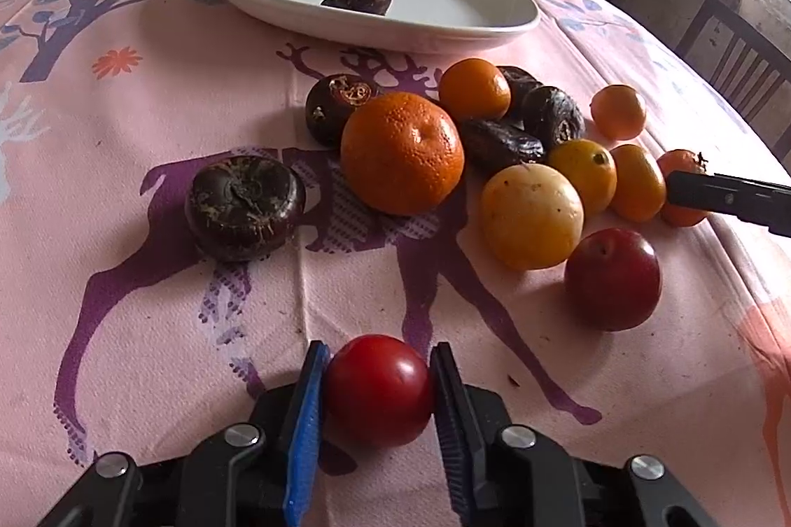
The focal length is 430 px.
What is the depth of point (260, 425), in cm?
8.2
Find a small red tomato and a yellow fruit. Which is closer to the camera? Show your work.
Small red tomato: pixel (377, 390), depth ~ 10.0 cm
Yellow fruit: pixel (531, 217), depth ~ 14.5 cm
Comparison: 10.0 < 14.5
Closer to the camera: small red tomato
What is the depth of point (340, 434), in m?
0.115
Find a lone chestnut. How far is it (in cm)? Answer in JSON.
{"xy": [245, 206], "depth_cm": 13.3}
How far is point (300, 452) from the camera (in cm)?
7.4
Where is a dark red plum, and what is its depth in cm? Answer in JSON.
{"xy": [612, 278], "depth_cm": 13.4}
